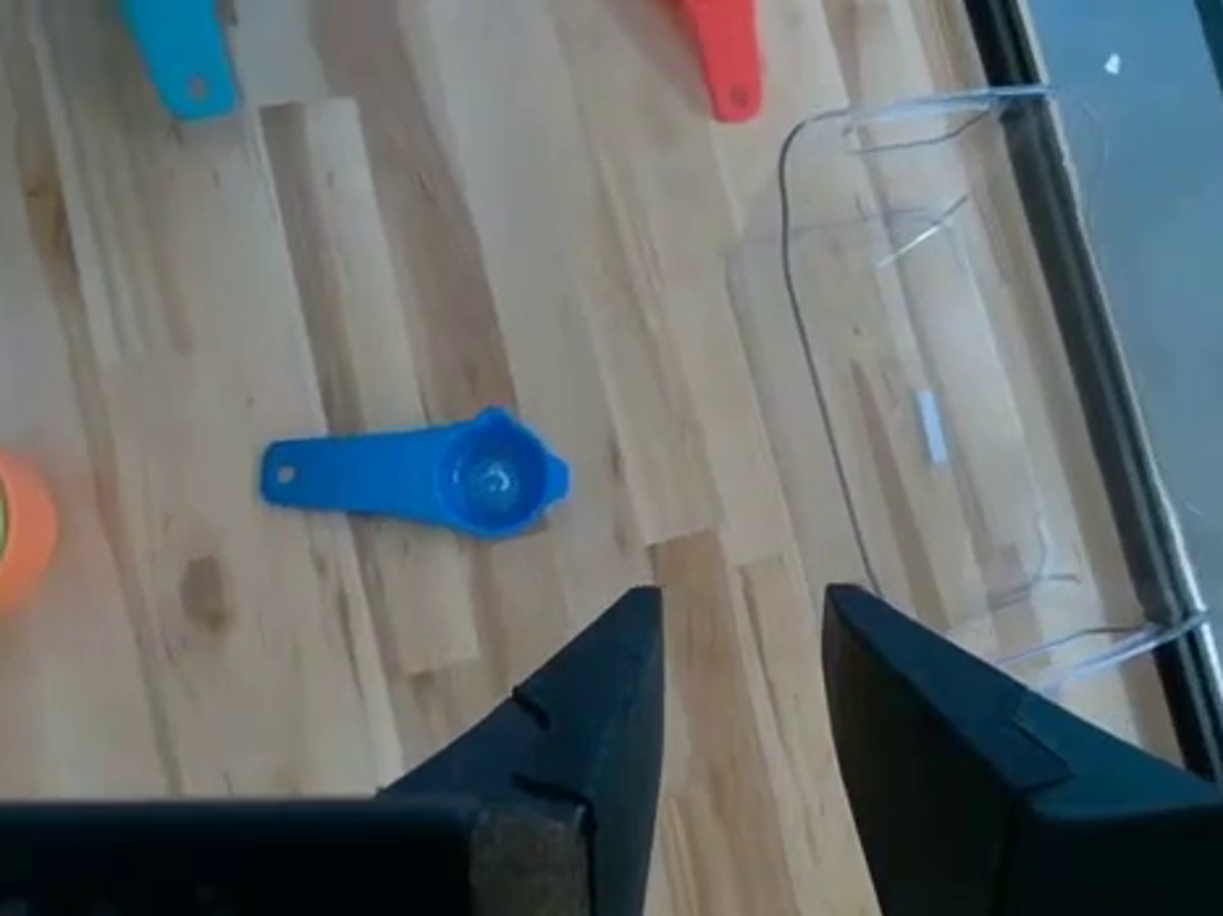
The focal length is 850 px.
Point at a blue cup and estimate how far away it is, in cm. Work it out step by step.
Pixel: (434, 484)
Endpoints: (282, 506), (565, 463)
Size in pixels = √((565 − 282)² + (506 − 463)²) = 286 px
True size ≈ 12.6 cm
Distance from the camera = focal length × true size / size in pixels = 850 × 12.6 / 286 = 37.4 cm
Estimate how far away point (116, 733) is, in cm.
35.7
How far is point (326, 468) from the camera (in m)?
0.377
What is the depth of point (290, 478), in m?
0.383
